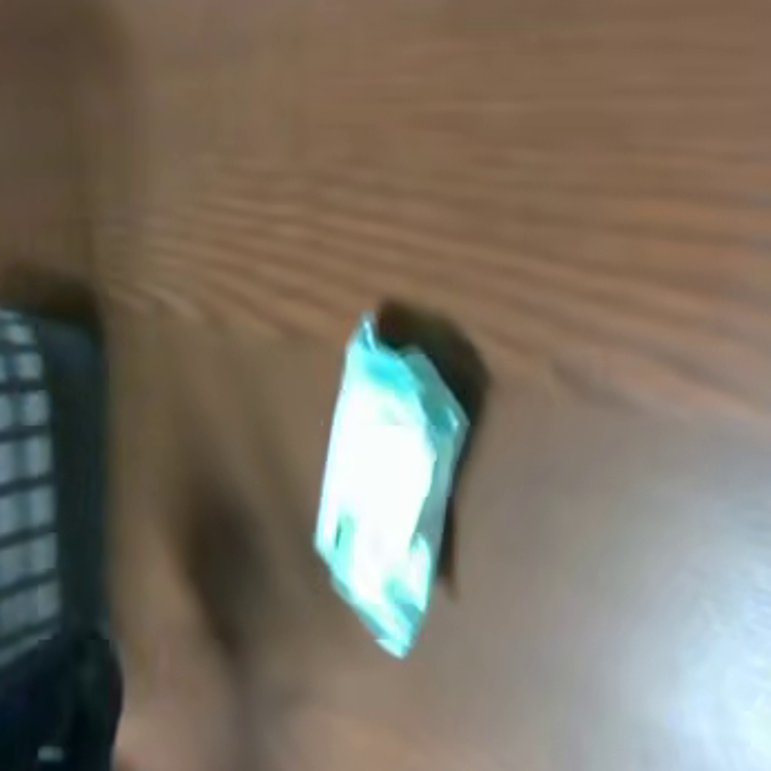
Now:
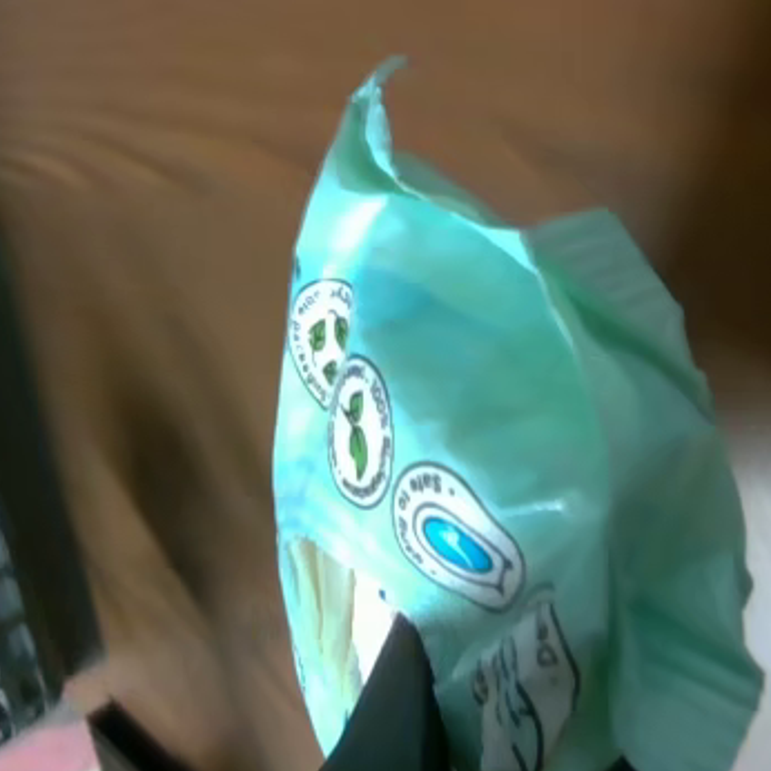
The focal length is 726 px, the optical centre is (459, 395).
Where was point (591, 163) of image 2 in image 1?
[605, 394]
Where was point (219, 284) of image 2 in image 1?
[311, 415]
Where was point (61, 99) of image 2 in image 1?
[197, 255]
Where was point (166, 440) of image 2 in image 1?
[231, 526]
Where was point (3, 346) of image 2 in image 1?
[87, 428]
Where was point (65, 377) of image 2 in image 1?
[140, 461]
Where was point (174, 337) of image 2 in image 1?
[260, 447]
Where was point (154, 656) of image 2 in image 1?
[169, 714]
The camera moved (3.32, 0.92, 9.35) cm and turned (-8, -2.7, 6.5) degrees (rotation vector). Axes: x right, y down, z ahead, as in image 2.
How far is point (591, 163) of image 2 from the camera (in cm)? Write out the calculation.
Match in image 1: (605, 394)
Lens distortion: small
Corrected for the turn = (605, 394) rotated by (8, 2.7, -6.5) degrees = (636, 273)
Parallax in y = 273 - 163 = 110 px
Pixels from centre = 273 - 395 = -122 px
Depth = (focal length * move down - pixels from centre * move ahead) / parallax = (726 * 0.92 - (-122) * 9.35) / 110 = (667.92 - (-1140.7)) / 110 = 1808.62 / 110 = 16.4 cm
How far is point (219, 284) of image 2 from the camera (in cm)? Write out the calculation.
Match in image 1: (311, 415)
Lens distortion: small
Corrected for the turn = (311, 415) rotated by (8, 2.7, -6.5) degrees = (343, 328)
Parallax in x = 343 - 219 = 124 px
Pixels from centre = 343 - 459 = -116 px
Depth = (focal length * move right - pixels from centre * move ahead) / parallax = (726 * 3.32 - (-116) * 9.35) / 124 = (2410.32 - (-1084.6)) / 124 = 3494.92 / 124 = 28.2 cm
